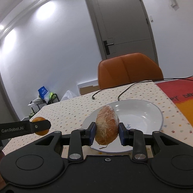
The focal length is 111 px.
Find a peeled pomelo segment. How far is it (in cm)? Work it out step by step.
Pixel: (106, 125)
Edges: (96, 124), (118, 125)
Span in the image = sqrt((118 - 96)^2 + (125 - 124)^2) = 22 px
Real span: about 2.6 cm
Depth = focal length * real span / span in the image = 111 * 2.6 / 22 = 13.1 cm
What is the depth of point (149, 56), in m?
1.580
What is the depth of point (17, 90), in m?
1.927
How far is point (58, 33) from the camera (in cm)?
148.6
